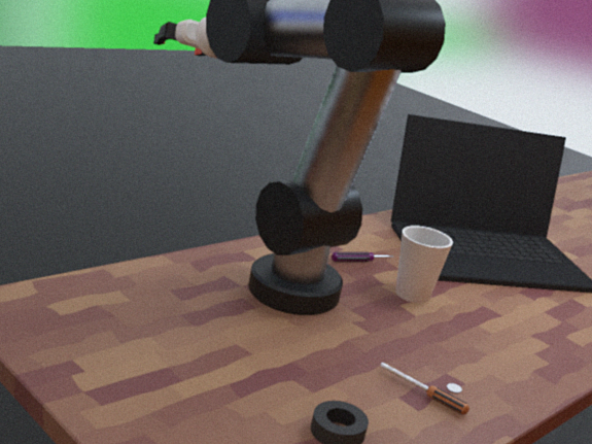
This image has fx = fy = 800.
please estimate depth for the screwdriver located at (355, 257)
Reply in plain English.
That's 1265 mm.
ok so the laptop located at (486, 202) and the spot at pixel (402, 247), which one is further away from the camera in this shot
Reply in plain English.
The laptop located at (486, 202) is deeper.
Tell me the distance from the camera to the spot at pixel (427, 242). Reply in plain English.
Roughly 1200 mm.
I want the depth gap: how far behind the spot at pixel (76, 340) is the spot at pixel (265, 292)? Reply in plain English.
Around 145 mm deeper.
Determine whether the spot at pixel (270, 226) is positioned farther from the camera than the spot at pixel (510, 213). Yes or no?
No
